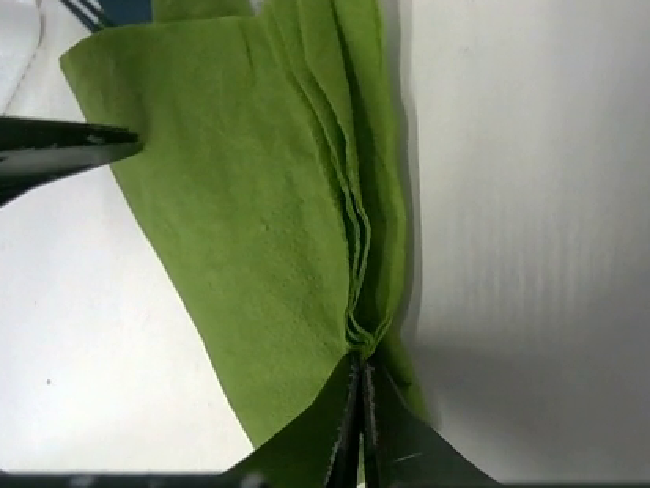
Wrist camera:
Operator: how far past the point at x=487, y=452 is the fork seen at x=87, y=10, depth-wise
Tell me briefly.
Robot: Close to 4.0 in.
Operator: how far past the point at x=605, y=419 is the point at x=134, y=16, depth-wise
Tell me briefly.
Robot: Close to 3.5 in.
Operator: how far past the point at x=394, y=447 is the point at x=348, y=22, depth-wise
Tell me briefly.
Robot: Close to 2.4 in.
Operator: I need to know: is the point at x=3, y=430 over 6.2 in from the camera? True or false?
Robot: True
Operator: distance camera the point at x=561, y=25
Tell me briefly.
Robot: 4.8 in from the camera.
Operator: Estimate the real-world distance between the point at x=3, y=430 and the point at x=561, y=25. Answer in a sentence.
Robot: The distance is about 14.0 in.
